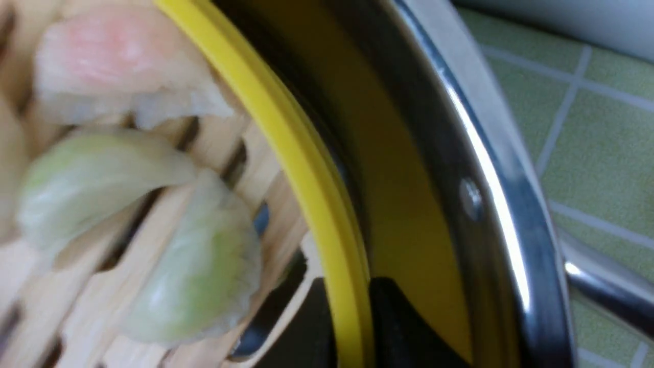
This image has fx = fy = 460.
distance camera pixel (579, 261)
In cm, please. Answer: 13.9cm.
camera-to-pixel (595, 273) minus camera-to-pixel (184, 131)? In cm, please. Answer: 2.2cm.
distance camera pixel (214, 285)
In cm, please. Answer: 12.0cm.
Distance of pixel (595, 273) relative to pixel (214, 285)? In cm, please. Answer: 11.0cm.
